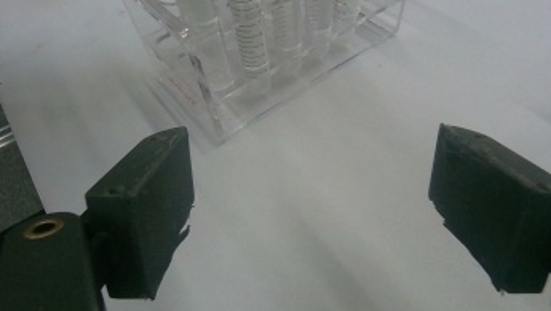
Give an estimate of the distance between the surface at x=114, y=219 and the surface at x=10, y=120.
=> 21.1 cm
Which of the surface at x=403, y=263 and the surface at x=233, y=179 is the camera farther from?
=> The surface at x=233, y=179
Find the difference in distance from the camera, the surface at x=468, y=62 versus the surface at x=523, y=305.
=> 8.6 cm
